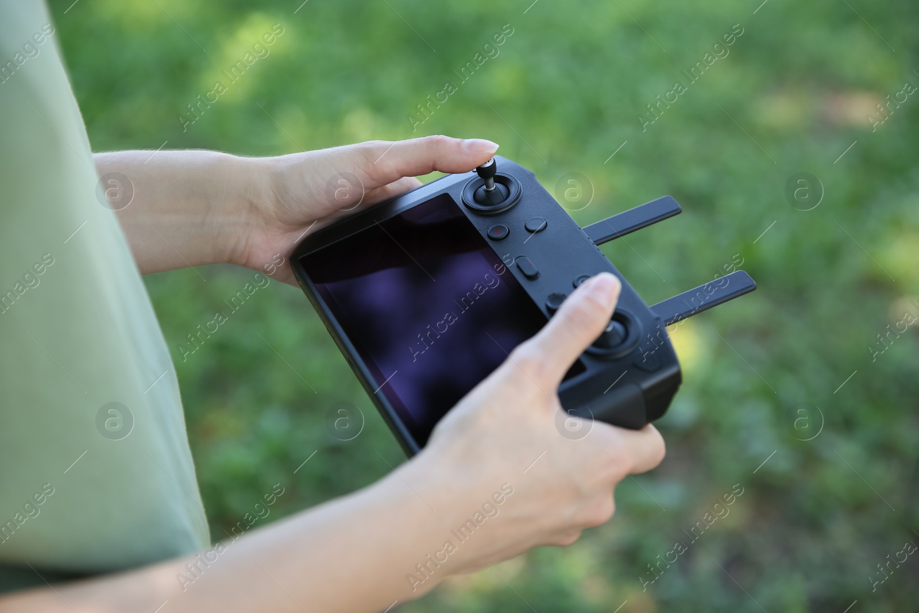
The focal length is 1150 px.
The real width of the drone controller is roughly 5.9 in.
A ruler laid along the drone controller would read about 8.9 in.
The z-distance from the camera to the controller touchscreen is 22.5 in.
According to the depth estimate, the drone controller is 22.3 in from the camera.
